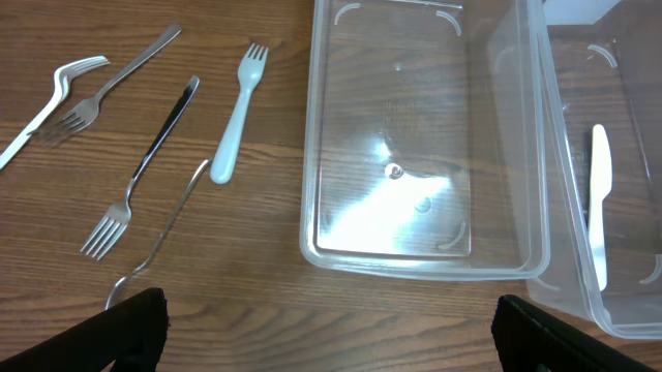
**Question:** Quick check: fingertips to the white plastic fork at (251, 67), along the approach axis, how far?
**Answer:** 12.1 in

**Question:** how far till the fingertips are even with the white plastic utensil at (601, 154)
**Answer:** 10.6 in

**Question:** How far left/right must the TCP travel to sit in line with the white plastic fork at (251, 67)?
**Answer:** left 3.4 in

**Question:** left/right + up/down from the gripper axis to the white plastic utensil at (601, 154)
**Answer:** right 11.4 in / down 2.1 in

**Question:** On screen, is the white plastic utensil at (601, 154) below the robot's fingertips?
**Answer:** no

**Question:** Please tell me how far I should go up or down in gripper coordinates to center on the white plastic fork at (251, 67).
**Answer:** up 1.2 in

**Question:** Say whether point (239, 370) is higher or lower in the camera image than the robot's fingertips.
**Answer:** lower

